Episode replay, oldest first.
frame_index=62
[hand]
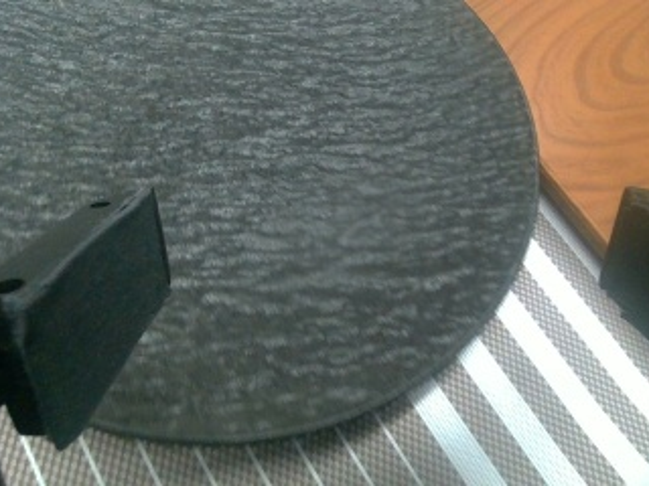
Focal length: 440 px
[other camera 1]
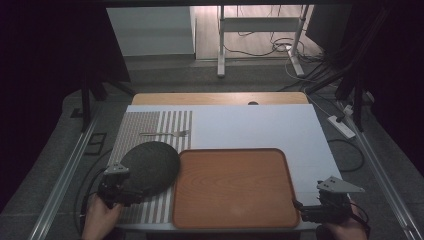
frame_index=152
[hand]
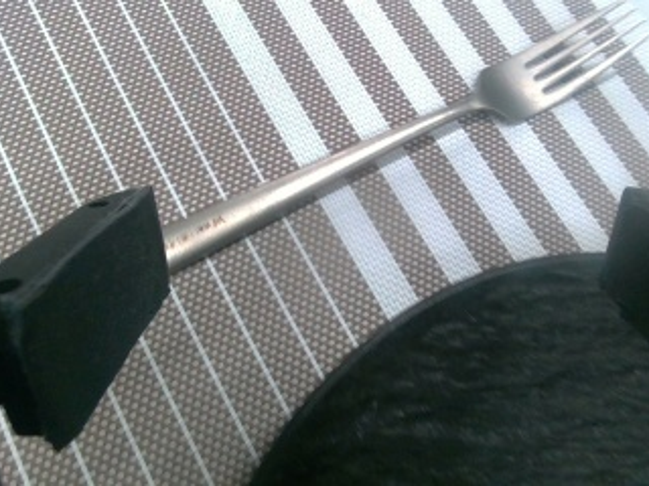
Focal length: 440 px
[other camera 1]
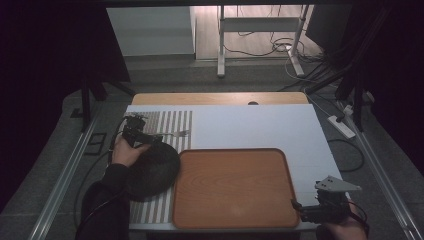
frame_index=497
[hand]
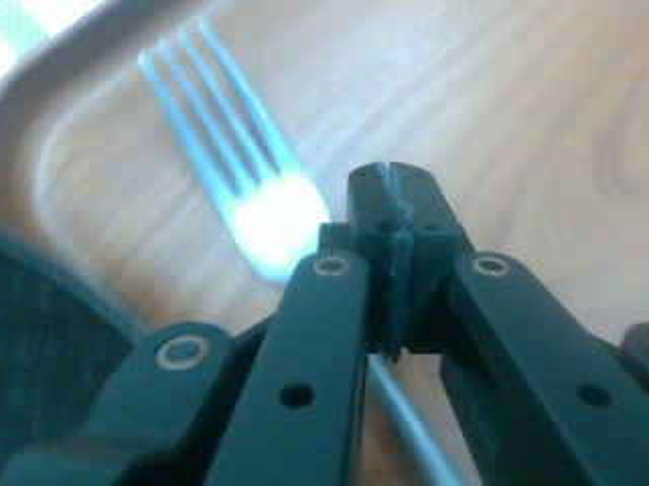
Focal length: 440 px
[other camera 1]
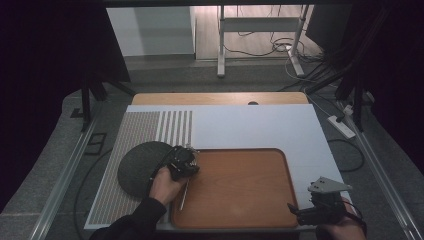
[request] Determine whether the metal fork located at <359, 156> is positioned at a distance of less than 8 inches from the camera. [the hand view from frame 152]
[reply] Yep.
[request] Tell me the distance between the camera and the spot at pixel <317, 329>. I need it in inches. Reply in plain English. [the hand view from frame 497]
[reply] 2.5 inches or so.
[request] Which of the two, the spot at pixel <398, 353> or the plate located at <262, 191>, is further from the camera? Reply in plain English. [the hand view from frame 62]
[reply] That would be the plate located at <262, 191>.
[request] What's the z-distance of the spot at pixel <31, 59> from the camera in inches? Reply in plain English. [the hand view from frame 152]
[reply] Its depth is about 5.7 inches.
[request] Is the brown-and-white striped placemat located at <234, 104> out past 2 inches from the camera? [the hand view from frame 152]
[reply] Yep.
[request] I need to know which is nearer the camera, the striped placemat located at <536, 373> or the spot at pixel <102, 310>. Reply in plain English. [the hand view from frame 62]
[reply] Pretty sure it's the spot at pixel <102, 310>.
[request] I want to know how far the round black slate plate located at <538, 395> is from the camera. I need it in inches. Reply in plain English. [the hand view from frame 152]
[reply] I'd say 4.4 inches.
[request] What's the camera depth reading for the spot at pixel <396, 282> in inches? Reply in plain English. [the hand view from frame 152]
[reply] Estimated at 5.2 inches.
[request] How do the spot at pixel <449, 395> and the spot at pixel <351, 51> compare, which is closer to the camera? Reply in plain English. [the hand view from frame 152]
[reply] The closer one is the spot at pixel <449, 395>.
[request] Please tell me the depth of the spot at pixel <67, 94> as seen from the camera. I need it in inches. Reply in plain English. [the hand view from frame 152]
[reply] About 5.6 inches.
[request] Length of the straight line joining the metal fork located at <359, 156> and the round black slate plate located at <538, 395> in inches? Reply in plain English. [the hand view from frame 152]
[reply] That's roughly 3.4 inches.
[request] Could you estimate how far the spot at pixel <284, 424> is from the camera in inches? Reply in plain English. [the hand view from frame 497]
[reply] The spot at pixel <284, 424> sits about 2.0 inches away.
